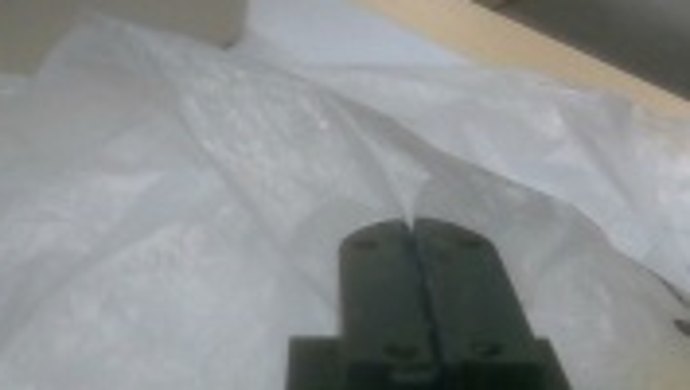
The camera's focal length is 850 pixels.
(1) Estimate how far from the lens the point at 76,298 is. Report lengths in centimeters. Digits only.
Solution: 29.0
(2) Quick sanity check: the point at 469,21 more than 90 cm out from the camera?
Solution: no
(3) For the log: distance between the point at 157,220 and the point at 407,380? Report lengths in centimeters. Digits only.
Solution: 23.6
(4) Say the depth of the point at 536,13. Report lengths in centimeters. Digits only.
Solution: 206.1
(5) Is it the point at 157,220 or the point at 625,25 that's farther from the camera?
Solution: point at 625,25
